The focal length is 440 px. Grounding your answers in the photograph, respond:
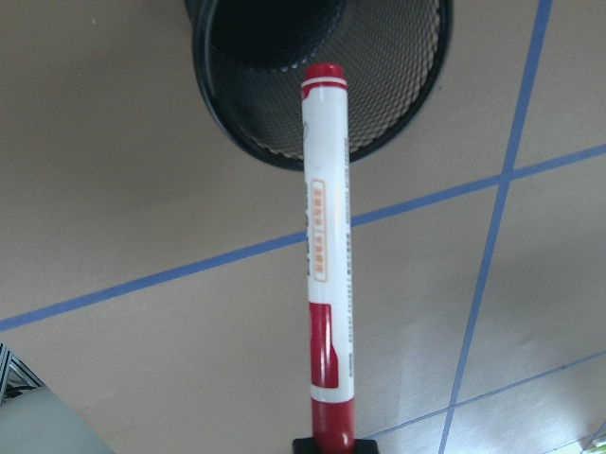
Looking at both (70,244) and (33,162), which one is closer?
(33,162)

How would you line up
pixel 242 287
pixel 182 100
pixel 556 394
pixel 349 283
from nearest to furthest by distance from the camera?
pixel 349 283 < pixel 182 100 < pixel 242 287 < pixel 556 394

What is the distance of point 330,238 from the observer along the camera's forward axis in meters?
0.136

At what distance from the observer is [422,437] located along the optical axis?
675 millimetres

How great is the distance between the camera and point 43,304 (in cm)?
32.2

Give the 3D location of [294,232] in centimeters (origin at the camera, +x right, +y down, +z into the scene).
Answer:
(-0.6, 0.3, 33.9)

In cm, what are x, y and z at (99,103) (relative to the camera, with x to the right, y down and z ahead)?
(-11.1, -6.9, 24.1)

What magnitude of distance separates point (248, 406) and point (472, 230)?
0.994 ft

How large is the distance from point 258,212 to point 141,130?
0.322 ft

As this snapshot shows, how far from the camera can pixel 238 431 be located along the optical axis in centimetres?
51.9

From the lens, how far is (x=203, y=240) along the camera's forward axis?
321mm

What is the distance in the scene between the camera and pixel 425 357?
20.29 inches

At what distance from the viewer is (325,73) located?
0.430 feet

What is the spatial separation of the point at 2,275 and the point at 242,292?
17.0cm

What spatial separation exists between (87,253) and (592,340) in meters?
0.640

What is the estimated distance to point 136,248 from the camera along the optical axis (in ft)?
1.020

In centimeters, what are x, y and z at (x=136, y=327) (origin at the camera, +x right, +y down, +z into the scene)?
(-13.7, 8.2, 36.3)

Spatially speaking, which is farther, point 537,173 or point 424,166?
point 537,173

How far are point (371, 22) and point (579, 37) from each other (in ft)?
0.551

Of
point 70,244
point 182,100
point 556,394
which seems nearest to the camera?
point 182,100

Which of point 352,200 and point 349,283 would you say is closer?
point 349,283

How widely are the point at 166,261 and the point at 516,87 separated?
0.913ft

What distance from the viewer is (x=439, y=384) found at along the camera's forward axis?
1.874ft
